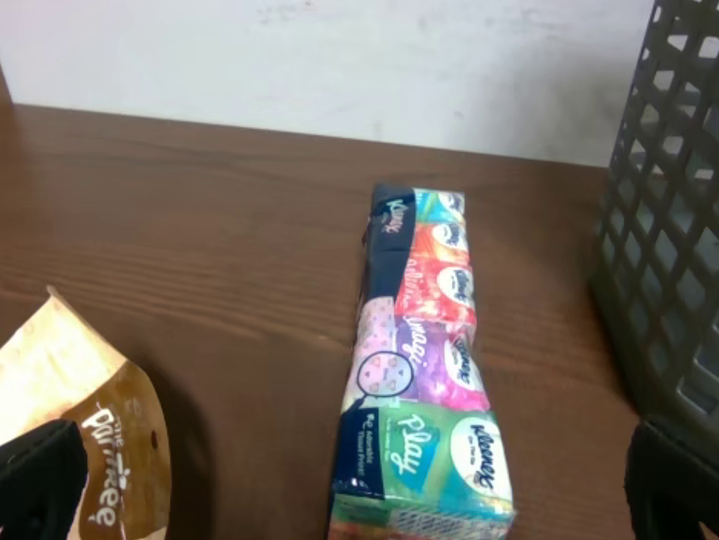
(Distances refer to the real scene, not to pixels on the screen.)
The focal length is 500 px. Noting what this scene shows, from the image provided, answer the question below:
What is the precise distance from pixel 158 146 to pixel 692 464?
59.3 centimetres

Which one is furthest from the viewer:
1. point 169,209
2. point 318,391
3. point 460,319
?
point 169,209

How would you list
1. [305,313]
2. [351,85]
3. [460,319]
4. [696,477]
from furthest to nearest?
[351,85], [305,313], [460,319], [696,477]

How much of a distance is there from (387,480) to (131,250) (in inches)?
11.92

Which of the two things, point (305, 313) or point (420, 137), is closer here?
point (305, 313)

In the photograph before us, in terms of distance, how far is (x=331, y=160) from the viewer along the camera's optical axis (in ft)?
1.863

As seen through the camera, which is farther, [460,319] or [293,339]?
[293,339]

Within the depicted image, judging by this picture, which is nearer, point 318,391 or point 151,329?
point 318,391

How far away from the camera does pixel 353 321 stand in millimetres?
356

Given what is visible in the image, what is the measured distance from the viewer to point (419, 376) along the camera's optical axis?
23.6 cm

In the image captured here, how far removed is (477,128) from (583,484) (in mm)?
429

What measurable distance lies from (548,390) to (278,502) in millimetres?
181

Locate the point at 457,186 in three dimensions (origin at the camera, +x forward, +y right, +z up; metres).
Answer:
(0.537, 0.102, 0.088)

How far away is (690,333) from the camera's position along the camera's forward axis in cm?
25.4

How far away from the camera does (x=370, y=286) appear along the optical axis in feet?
0.970

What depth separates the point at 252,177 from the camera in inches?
20.46

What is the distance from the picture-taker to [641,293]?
0.309 metres

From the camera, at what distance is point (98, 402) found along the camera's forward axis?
17.9cm

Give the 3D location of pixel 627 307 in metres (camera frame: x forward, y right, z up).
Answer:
(0.328, 0.169, -0.024)

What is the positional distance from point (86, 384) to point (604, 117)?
0.580 metres

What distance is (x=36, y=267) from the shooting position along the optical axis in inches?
14.67

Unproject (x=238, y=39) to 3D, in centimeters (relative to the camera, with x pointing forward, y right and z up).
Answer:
(56.6, -14.1, 26.7)

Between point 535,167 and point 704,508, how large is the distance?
55.8 centimetres
